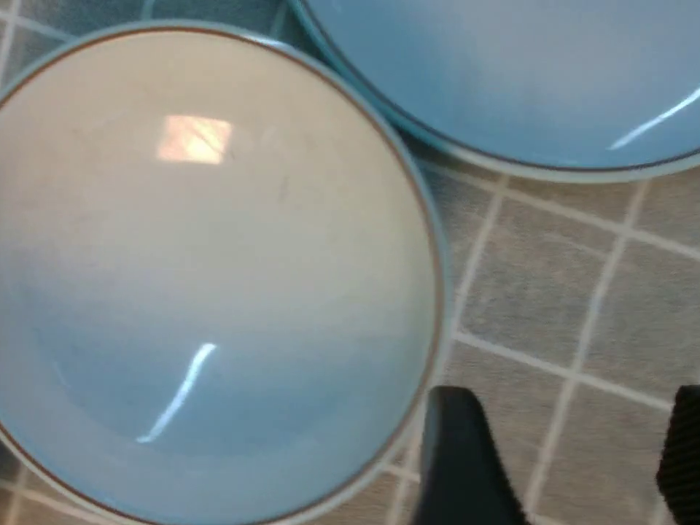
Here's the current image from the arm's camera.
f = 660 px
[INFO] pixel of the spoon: not in this picture
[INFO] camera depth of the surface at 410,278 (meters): 0.201
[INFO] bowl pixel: 189,269
